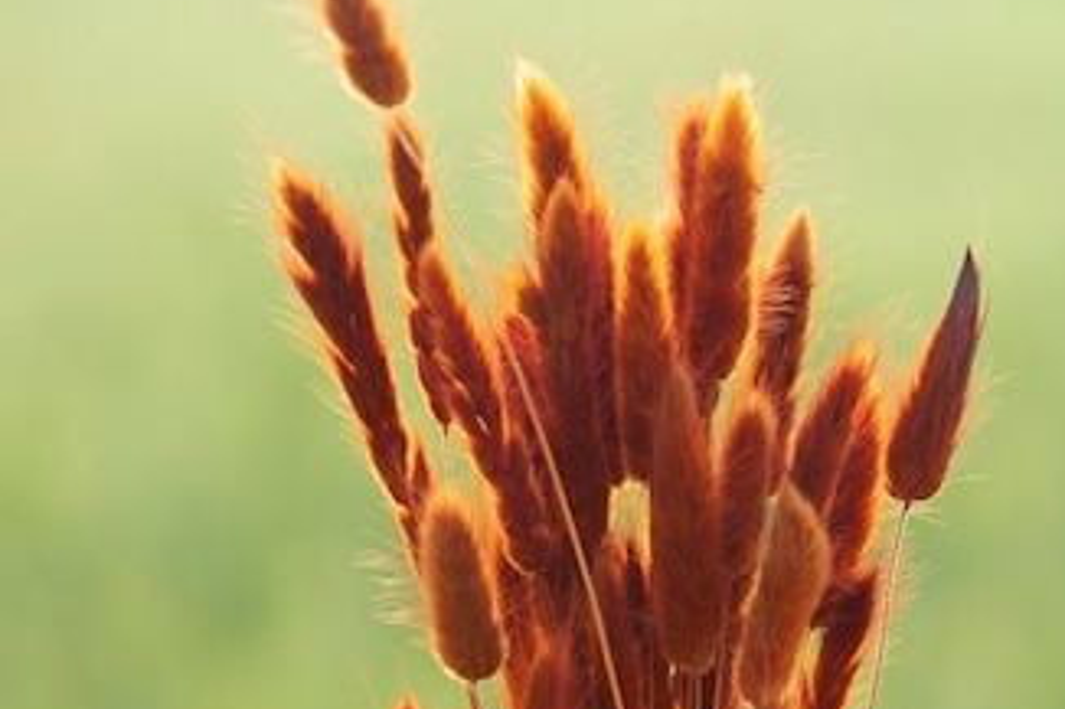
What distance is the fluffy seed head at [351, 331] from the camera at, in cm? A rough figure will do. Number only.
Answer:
62
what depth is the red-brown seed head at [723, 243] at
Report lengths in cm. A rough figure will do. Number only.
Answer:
62
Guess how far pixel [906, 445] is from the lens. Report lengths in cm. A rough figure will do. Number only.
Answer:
64
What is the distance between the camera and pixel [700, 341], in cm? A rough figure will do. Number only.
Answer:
62
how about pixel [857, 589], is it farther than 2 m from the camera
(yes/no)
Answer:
no
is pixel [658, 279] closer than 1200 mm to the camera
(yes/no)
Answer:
yes
